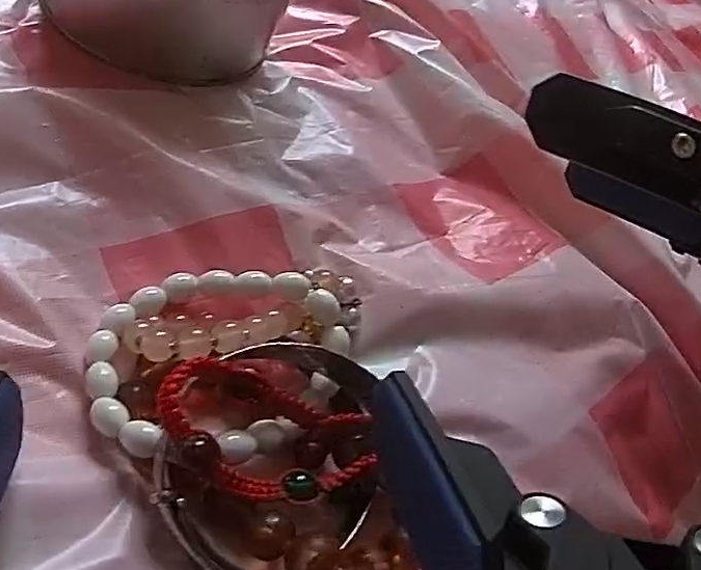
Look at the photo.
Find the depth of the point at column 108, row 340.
That's 0.147 m.
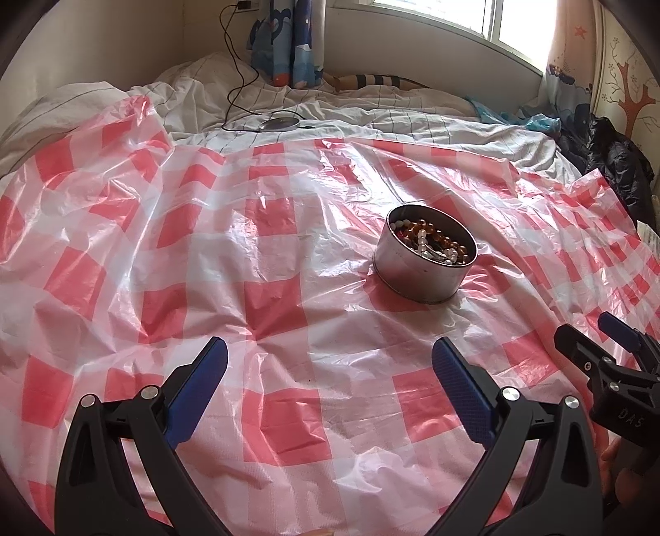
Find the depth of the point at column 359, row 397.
That's 0.160 m.
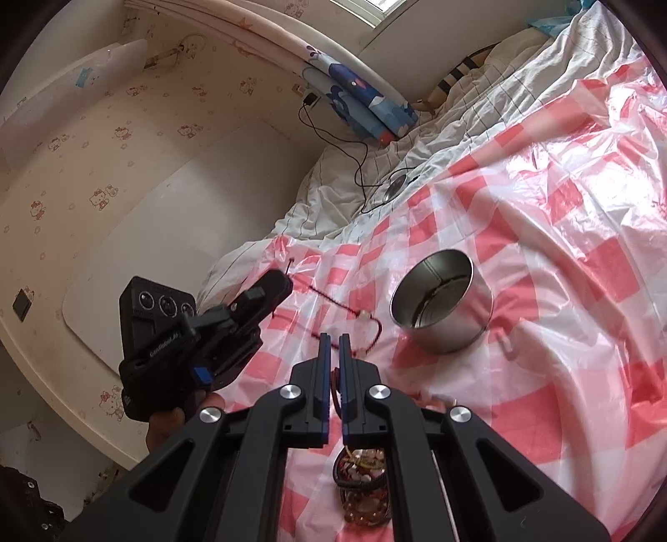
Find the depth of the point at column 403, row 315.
That's 0.266 m.
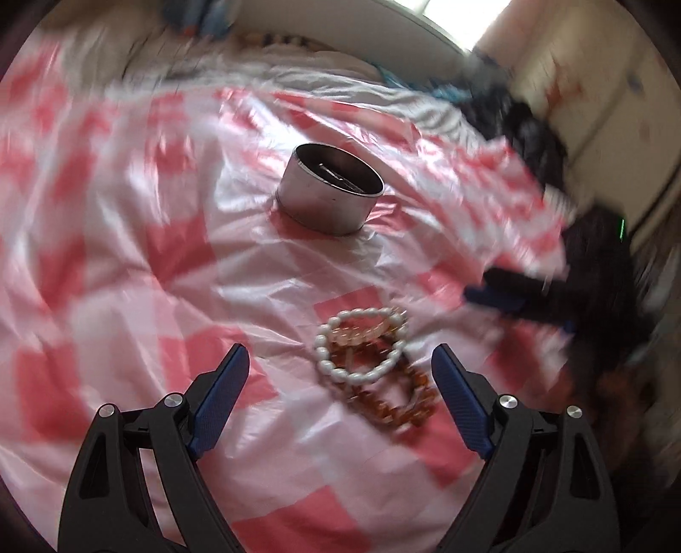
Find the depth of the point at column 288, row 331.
That's 0.168 m.
